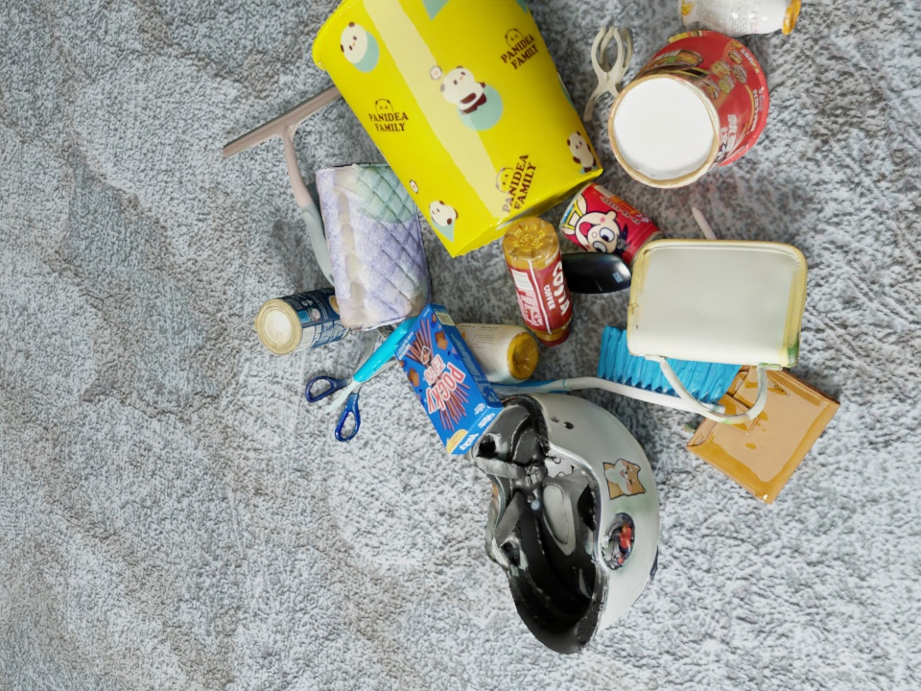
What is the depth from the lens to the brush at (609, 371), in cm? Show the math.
Opposite edges: (493, 387), (723, 406)
Actual span parallel to the image plane: about 25.9 cm
Span in the image = sqrt((723 - 493)^2 + (406 - 387)^2) = 231 px
Focal length: about 880 px
Depth = focal length * actual span / span in the image = 880 * 25.9 / 231 = 98.7 cm
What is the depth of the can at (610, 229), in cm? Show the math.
Opposite edges: (581, 189), (656, 238)
Actual span parallel to the image plane: about 9.6 cm
Span in the image = sqrt((656 - 581)^2 + (238 - 189)^2) = 90 px
Depth = focal length * actual span / span in the image = 880 * 9.6 / 90 = 93.9 cm
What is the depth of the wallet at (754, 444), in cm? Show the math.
Opposite edges: (796, 377), (727, 477)
Actual span parallel to the image plane: about 12.7 cm
Span in the image = sqrt((796 - 727)^2 + (477 - 377)^2) = 121 px
Depth = focal length * actual span / span in the image = 880 * 12.7 / 121 = 92.4 cm
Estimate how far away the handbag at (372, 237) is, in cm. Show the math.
Opposite edges: (362, 164), (388, 325)
Actual span parallel to the image plane: about 19.6 cm
Span in the image = sqrt((388 - 362)^2 + (325 - 164)^2) = 163 px
Depth = focal length * actual span / span in the image = 880 * 19.6 / 163 = 105.8 cm
